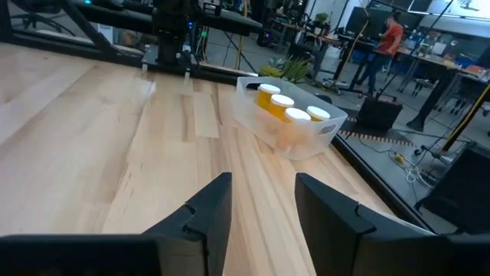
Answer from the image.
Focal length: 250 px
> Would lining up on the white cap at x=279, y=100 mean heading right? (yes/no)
Yes
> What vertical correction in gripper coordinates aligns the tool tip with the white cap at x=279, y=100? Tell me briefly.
Go 42 millimeters down.
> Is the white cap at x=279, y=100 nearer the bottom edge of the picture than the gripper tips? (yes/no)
No.
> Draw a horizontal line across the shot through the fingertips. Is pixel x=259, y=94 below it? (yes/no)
No.
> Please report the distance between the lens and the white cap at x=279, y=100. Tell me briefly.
Somewhere near 474 millimeters.
